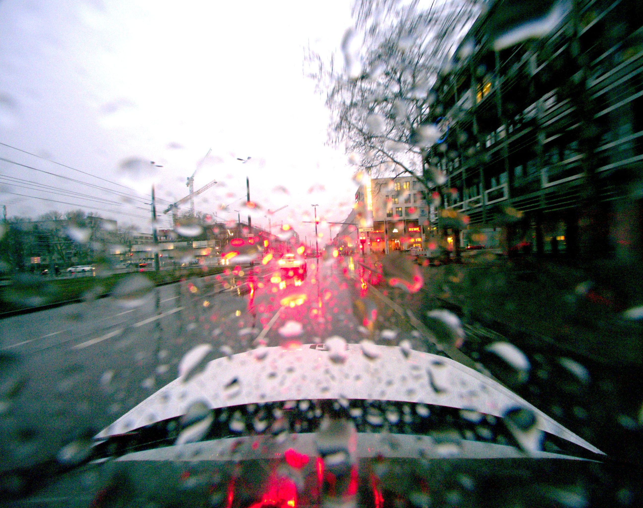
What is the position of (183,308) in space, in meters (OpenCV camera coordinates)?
(-4.25, 1.66, 7.19)

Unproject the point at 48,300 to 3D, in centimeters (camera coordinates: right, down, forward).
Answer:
(-1083, 185, 939)

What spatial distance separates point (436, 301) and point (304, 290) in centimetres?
1237

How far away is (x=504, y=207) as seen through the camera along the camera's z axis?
17.1 meters

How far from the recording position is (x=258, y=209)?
32.7 m

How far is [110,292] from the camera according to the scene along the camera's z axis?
10.9 m

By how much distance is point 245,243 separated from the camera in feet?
107

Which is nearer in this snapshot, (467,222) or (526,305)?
(526,305)

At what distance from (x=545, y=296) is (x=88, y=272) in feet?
233

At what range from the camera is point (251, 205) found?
32632 millimetres

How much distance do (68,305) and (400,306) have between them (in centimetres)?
1103

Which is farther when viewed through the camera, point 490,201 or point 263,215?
point 263,215

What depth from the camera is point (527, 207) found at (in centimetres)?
1654

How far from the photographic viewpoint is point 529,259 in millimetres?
16380

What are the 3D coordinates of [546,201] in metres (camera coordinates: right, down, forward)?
(12.69, -2.92, 13.86)

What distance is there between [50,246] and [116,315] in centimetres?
4599

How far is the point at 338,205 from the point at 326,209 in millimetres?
1762

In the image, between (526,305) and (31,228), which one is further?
(31,228)

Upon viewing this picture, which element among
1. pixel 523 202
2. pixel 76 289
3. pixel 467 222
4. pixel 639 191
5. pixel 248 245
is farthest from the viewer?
pixel 248 245

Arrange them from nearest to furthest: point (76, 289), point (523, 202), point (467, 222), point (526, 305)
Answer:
point (526, 305)
point (76, 289)
point (523, 202)
point (467, 222)

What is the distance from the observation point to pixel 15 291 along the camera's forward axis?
44.9ft

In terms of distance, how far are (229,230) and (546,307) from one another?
32.2 m

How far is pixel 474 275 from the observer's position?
11207 mm
